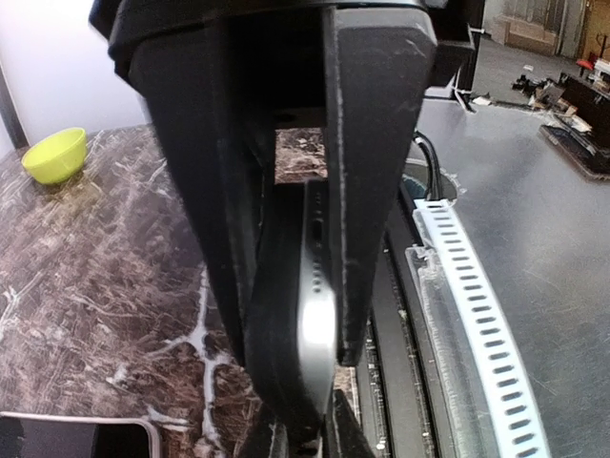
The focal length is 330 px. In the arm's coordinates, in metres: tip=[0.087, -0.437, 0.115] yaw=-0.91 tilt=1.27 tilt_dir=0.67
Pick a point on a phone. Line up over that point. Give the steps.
Phone: pixel (81, 439)
Going straight down, the gripper lands at: (304, 404)
Offset right in the picture ≈ -0.146 m
Offset up in the picture ≈ -0.012 m
Picture right, in the arm's axes = (cos(yaw), sin(yaw)) = (cos(-0.91), sin(-0.91)) = (0.614, -0.790)
Picture up, in the arm's axes = (-sin(yaw), cos(yaw)) = (0.790, 0.614)
Move = offset right · picture right + offset up · picture up = -0.146 · (0.614, -0.790) + (-0.012) · (0.790, 0.614) = (-0.099, 0.108) m
New position = tip + move = (0.087, -0.437) + (-0.099, 0.108) = (-0.012, -0.329) m
Length of the move = √((-0.099)² + 0.108²) = 0.147 m
Lined up before moving (within 0.02 m)? 0.147 ≥ 0.02, so no
